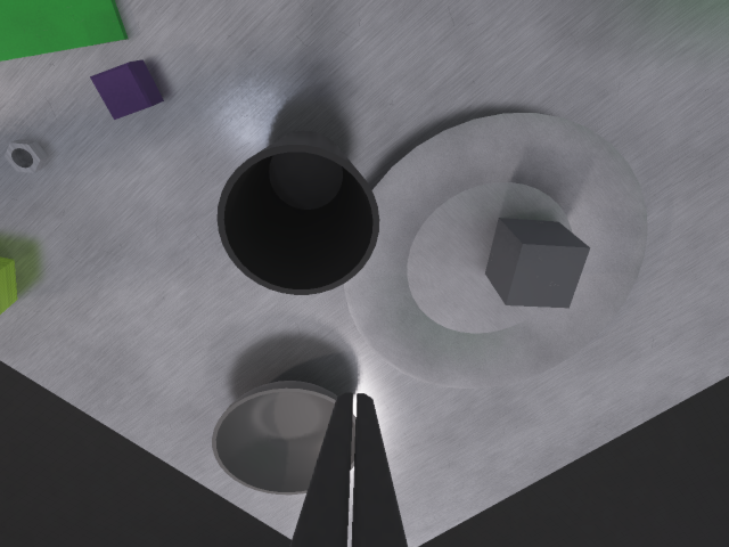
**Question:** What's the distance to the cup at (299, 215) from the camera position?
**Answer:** 27.8 cm

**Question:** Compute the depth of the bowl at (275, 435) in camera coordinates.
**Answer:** 37.5 cm

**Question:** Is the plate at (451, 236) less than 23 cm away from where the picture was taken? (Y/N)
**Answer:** N

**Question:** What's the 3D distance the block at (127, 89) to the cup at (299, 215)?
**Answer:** 10.9 cm

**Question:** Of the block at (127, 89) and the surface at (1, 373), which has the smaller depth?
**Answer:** The block at (127, 89)

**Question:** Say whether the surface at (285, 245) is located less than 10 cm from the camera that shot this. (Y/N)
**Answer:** N

